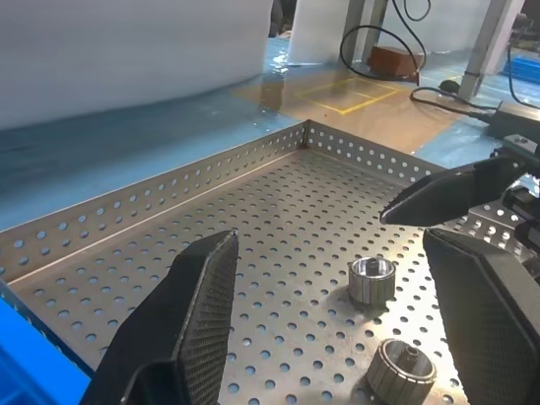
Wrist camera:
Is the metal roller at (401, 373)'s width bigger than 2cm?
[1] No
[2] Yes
2
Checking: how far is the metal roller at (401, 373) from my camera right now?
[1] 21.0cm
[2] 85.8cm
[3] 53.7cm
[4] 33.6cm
1
